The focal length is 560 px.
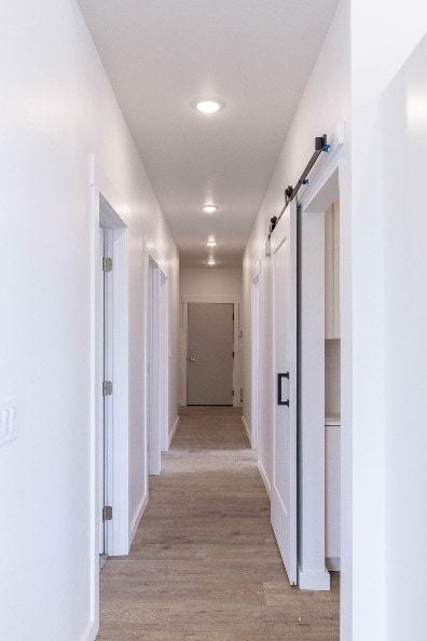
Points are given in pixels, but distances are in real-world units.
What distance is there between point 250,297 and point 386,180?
497cm

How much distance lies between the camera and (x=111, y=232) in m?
3.17

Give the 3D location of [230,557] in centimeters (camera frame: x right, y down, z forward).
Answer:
(10, 137, 319)

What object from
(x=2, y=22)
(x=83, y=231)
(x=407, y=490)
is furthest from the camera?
(x=83, y=231)

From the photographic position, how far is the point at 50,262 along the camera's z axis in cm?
173

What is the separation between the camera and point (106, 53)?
8.31ft

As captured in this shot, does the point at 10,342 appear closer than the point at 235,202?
Yes

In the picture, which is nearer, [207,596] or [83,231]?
[83,231]

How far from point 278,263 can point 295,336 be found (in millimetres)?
883

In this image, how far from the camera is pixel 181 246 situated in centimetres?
787

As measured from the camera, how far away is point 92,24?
2.29 m

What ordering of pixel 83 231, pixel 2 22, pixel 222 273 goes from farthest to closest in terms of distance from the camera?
pixel 222 273, pixel 83 231, pixel 2 22

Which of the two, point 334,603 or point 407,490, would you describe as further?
point 334,603

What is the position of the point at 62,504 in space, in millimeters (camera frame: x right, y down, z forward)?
(-506, 614, 1826)

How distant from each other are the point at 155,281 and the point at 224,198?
3.24 feet

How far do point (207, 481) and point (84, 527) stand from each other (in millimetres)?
2842

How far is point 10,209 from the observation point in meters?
1.39

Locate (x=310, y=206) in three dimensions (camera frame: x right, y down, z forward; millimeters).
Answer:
(466, -549, 2778)

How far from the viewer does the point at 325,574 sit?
282 centimetres

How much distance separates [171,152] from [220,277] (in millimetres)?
6466

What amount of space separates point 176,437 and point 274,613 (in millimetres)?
4564

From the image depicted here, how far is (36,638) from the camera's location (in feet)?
4.97

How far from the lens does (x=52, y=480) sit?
67.5 inches
